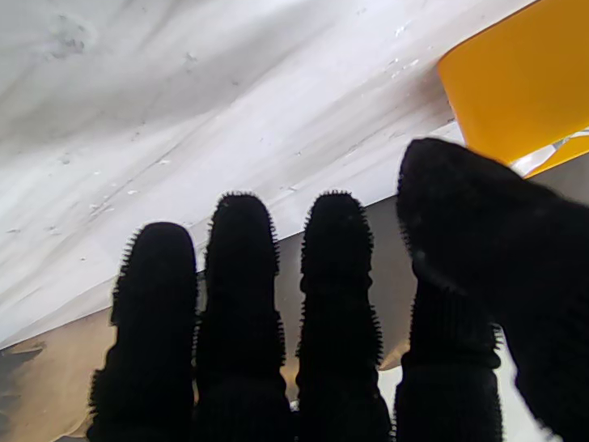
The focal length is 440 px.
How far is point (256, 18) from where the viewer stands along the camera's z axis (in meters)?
0.136

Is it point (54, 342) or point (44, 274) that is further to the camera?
point (54, 342)

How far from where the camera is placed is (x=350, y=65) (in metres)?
0.185

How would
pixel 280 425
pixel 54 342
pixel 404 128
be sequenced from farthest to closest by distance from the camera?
pixel 54 342, pixel 404 128, pixel 280 425

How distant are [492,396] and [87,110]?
14.5cm

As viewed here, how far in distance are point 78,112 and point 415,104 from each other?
175 millimetres

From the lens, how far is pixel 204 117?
0.184 meters

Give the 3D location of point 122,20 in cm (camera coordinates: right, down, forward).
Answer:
(-4.4, -5.1, 11.9)

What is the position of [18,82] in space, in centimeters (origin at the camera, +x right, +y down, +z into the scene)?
(-7.5, -3.7, 12.7)

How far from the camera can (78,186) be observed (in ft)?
0.661

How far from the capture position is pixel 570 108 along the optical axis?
18.1 centimetres

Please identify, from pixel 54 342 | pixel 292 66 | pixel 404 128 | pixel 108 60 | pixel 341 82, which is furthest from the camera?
pixel 54 342

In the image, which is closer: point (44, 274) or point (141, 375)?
point (141, 375)

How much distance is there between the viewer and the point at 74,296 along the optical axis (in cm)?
41.0

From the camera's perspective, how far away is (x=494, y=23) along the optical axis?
19.3cm

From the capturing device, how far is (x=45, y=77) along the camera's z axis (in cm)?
13.0

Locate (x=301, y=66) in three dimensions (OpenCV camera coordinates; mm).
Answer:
(3, -59, 172)

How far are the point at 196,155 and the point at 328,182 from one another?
0.154 metres

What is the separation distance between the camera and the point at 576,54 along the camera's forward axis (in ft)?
0.588

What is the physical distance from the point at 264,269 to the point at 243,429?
3.4 cm

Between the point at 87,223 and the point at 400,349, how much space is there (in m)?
0.353

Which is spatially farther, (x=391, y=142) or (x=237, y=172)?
(x=391, y=142)

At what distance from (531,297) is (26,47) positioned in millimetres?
127
